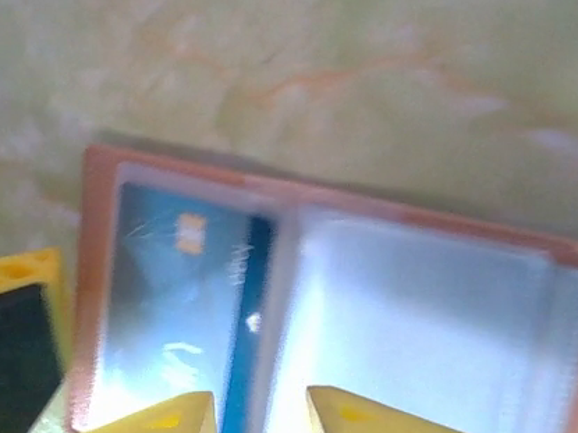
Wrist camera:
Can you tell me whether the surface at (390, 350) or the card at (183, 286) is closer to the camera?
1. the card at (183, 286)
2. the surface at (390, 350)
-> 2
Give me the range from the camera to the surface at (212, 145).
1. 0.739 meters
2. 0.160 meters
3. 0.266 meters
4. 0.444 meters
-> 2
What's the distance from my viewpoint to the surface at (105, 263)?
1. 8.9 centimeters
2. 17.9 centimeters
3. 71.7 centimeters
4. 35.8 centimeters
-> 2
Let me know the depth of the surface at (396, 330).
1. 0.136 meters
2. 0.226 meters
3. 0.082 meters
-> 1
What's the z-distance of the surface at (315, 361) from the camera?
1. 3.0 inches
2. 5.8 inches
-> 2
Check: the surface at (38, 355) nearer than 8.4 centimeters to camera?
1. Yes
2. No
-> 2
